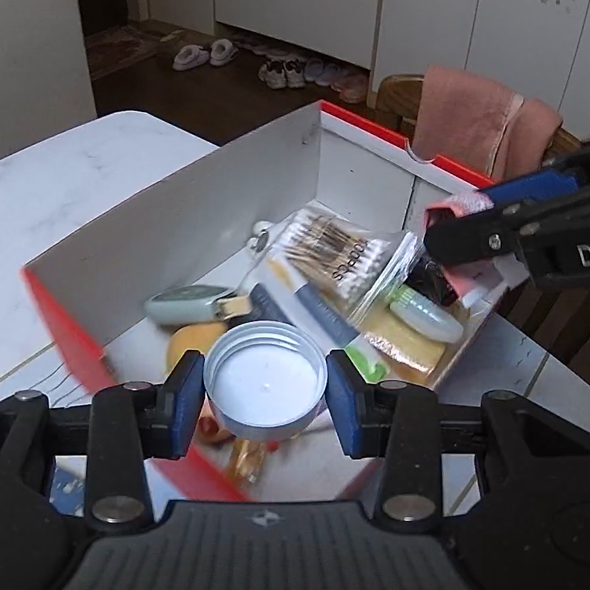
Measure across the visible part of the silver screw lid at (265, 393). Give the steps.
Actual size ≈ 4.0 cm
Edge pixels: (265, 320), (265, 442)
Size in the image = 442 - 320 = 122 px
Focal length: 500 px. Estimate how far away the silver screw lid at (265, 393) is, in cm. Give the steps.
Distance from the camera = focal length × actual size / size in the image = 500 × 4.0 / 122 = 16.4 cm
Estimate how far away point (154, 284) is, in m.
0.368
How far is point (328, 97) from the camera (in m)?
2.239
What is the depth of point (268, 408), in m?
0.146
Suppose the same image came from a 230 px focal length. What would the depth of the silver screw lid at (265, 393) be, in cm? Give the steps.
Distance from the camera = focal length × actual size / size in the image = 230 × 4.0 / 122 = 7.5 cm
